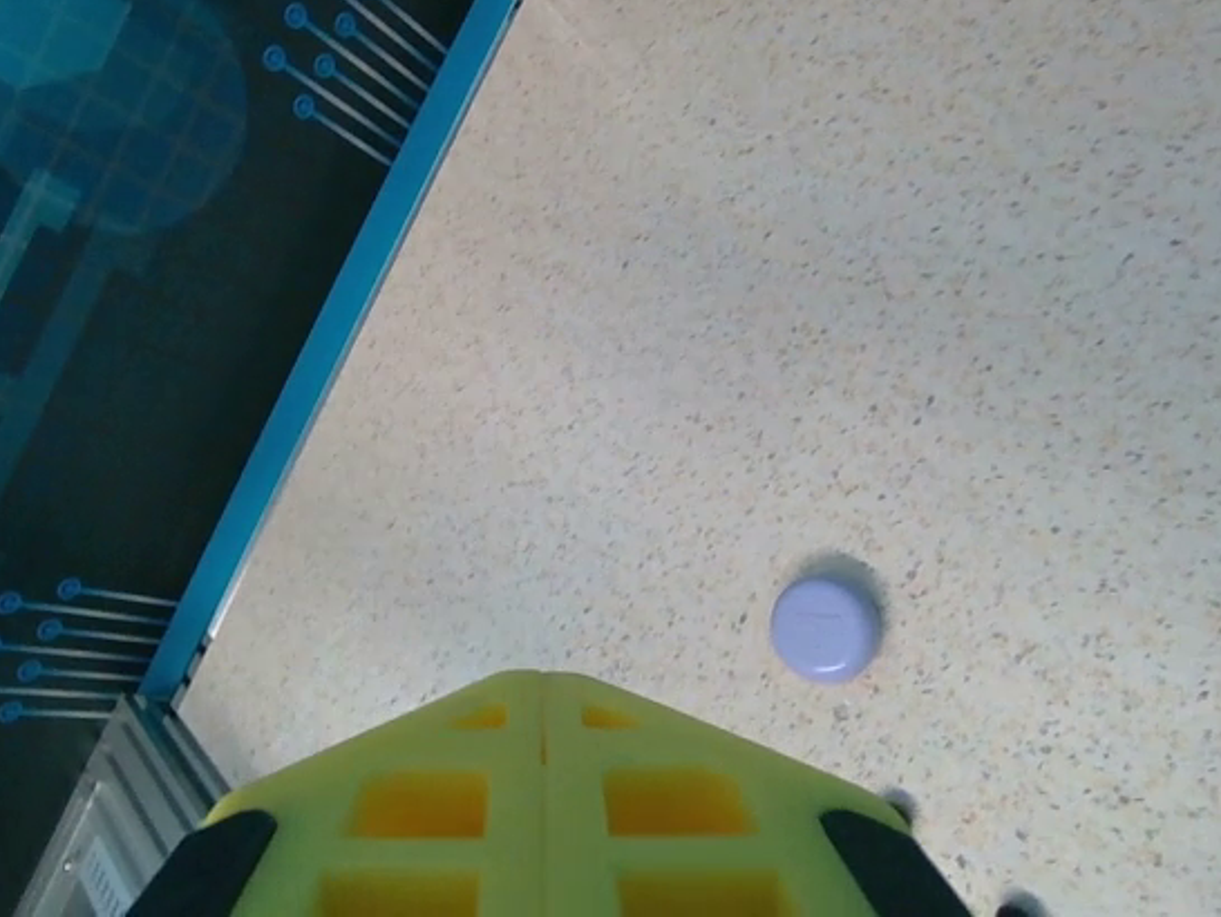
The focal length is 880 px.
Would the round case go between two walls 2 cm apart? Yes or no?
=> No.
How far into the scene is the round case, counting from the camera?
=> Approx. 40.1 cm.
